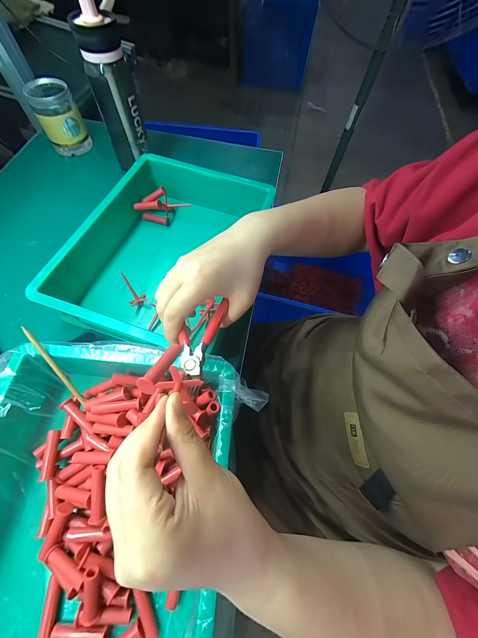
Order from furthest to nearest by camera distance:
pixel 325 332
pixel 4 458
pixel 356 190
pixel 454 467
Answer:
pixel 325 332
pixel 356 190
pixel 4 458
pixel 454 467

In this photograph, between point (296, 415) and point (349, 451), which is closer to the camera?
point (349, 451)

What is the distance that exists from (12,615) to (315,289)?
1265mm

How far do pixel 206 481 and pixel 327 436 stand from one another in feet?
0.75

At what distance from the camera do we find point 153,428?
15.5 cm

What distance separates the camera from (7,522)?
0.874 ft

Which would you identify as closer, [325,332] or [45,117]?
[325,332]

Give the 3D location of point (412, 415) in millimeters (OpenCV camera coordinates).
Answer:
(132, 73, 192)

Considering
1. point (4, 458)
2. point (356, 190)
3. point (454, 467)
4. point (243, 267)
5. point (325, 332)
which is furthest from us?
point (325, 332)

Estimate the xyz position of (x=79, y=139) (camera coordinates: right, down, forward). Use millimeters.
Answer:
(-354, -400, 562)

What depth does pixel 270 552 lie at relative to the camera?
0.16m

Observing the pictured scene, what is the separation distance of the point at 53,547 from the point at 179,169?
55.9 centimetres

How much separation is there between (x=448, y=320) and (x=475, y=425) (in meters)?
0.08

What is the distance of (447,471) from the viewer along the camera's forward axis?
0.567ft

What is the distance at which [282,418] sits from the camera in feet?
1.28

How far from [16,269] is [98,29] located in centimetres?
38.0

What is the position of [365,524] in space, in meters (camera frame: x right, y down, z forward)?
(0.160, 0.260, 0.320)

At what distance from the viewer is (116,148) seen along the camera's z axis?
20.43 inches

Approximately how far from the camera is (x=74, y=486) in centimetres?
28.5

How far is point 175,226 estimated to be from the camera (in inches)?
19.81

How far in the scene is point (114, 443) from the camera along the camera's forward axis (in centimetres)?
29.2

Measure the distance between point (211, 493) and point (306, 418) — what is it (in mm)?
233

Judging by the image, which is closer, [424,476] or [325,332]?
[424,476]
